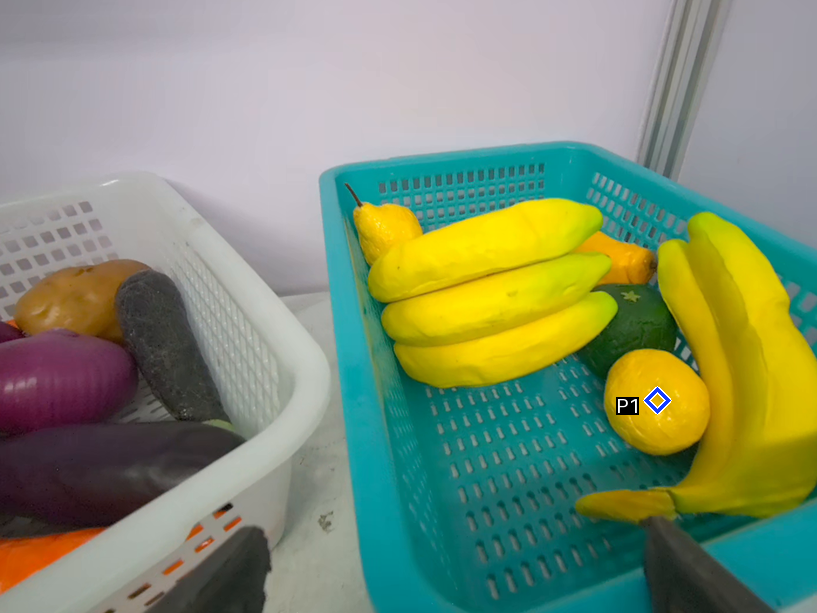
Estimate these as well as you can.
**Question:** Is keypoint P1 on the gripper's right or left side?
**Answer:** right

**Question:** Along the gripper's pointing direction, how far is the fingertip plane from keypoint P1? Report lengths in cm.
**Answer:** 11

